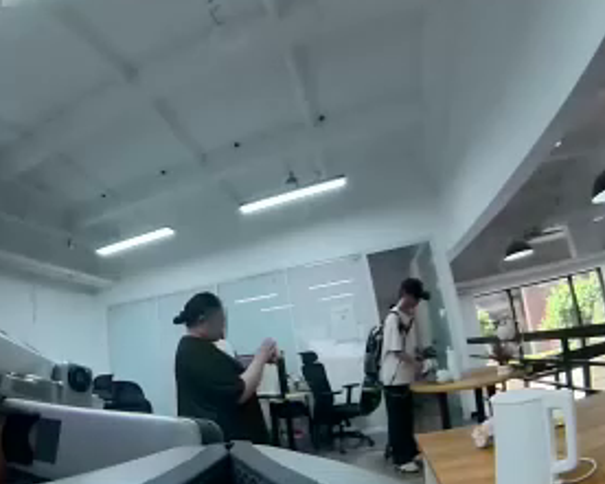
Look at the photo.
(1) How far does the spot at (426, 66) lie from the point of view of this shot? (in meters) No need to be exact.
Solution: 3.43 meters
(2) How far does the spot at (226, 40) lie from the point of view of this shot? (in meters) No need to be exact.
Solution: 2.71 meters
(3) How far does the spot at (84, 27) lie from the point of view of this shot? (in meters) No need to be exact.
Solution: 2.12 meters
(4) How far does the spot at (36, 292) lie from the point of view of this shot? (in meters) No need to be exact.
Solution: 3.89 meters
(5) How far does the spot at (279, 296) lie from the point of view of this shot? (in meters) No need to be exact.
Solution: 4.72 meters
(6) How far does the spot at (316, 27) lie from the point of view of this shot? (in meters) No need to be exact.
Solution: 2.81 meters
